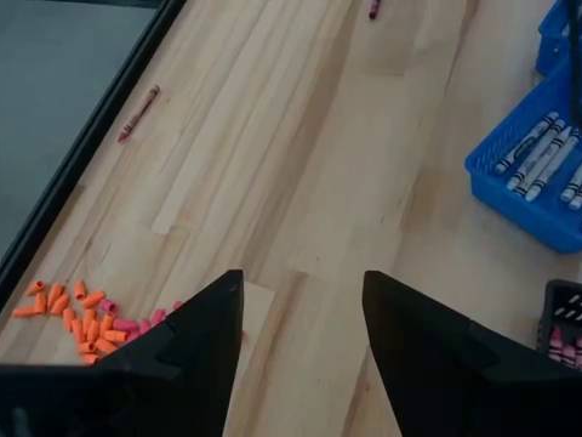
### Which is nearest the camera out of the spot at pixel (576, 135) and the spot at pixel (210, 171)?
The spot at pixel (576, 135).

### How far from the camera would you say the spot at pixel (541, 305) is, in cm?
~32.0 centimetres.

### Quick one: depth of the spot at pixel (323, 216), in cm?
~39.0 centimetres.

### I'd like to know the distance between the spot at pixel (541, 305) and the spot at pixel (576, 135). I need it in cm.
~16.0 centimetres.

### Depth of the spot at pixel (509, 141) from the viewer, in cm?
~35.7 centimetres.

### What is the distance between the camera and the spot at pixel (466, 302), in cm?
~33.2 centimetres.

